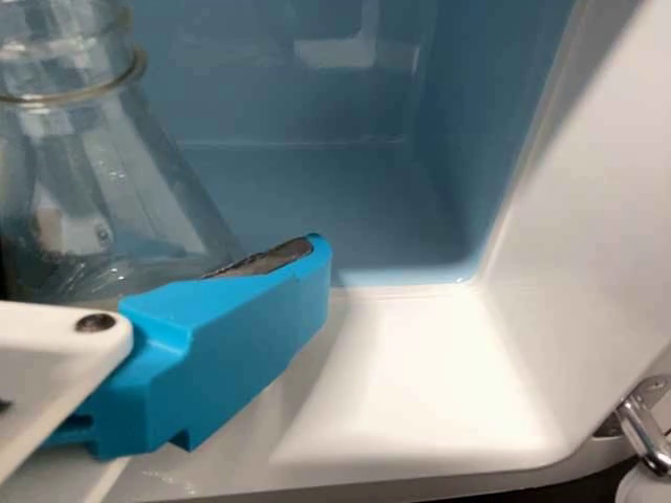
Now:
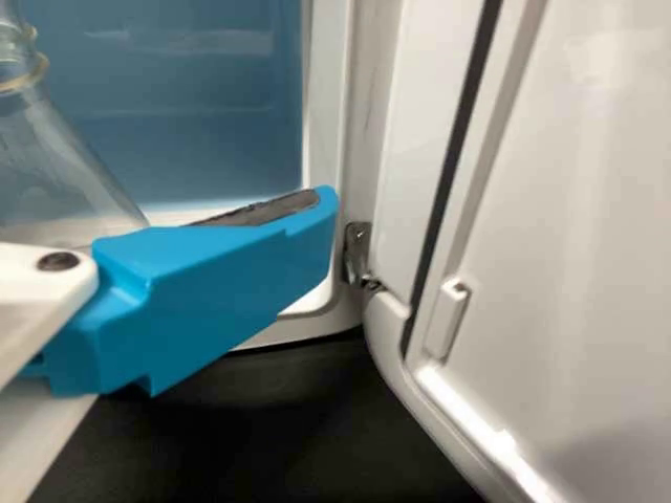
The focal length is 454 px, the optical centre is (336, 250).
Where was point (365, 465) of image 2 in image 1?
out of view
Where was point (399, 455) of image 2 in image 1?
out of view
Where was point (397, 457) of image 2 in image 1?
out of view
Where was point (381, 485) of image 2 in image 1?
out of view
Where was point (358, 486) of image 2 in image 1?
out of view
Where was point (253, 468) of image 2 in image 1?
out of view
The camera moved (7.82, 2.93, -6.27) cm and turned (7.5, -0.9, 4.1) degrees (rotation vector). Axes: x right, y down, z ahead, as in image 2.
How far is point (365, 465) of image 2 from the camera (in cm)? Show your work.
In image 1: out of view, so can't triangulate
Estimated depth ≈ 18.9 cm
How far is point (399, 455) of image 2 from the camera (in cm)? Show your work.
In image 1: out of view, so can't triangulate
Estimated depth ≈ 19.2 cm
